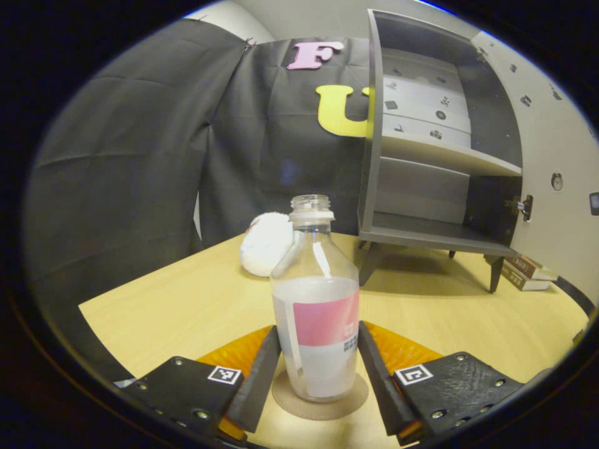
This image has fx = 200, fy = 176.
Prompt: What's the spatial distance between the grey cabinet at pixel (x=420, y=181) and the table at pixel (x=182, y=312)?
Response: 0.719 metres

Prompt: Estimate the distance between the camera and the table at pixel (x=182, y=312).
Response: 0.286 metres

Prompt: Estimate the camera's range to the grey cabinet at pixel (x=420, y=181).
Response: 0.526 metres

